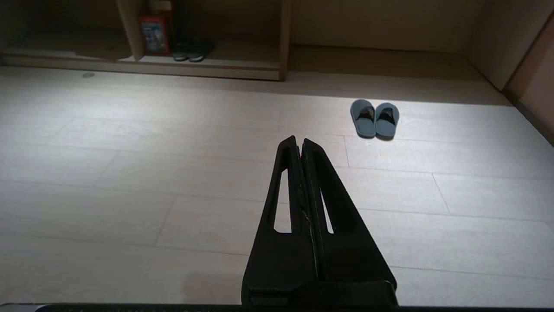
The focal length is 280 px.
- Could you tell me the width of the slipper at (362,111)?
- 0.10 m.
